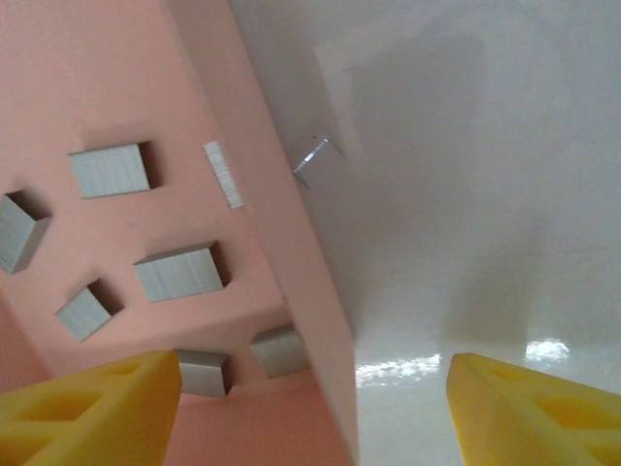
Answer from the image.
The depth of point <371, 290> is 4 in.
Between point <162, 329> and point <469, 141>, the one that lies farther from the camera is point <162, 329>.
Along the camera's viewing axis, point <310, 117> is 4 in out.
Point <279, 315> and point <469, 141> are 3 in apart.
